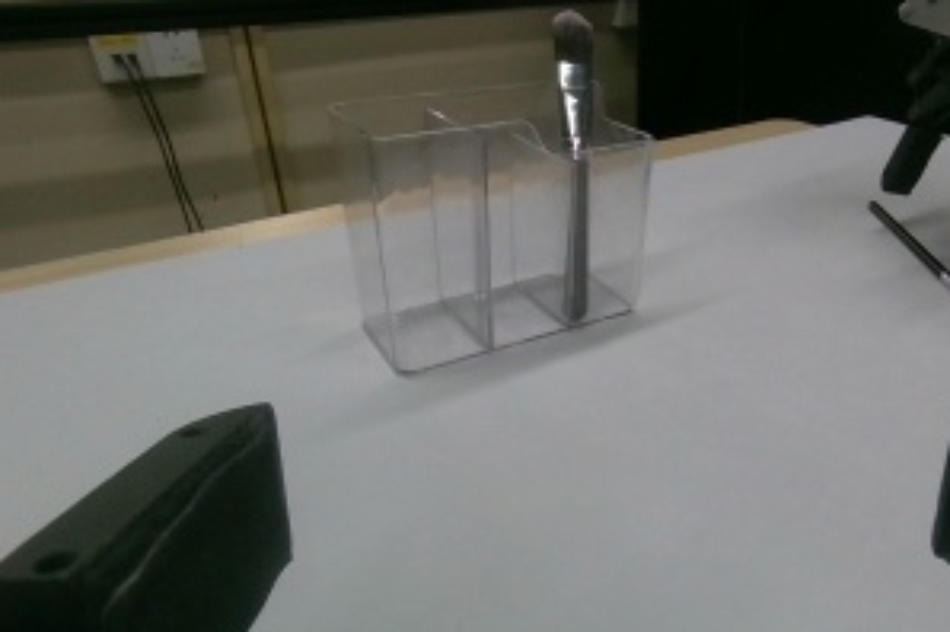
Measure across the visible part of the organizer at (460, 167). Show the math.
Physical span ≈ 11.5 cm
Edge pixels: (485, 91), (523, 340)
Span in the image = √((523 - 485)² + (340 - 91)²) = 252 px
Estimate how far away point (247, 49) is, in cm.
130.3
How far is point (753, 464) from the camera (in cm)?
25.3
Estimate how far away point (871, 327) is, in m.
0.339
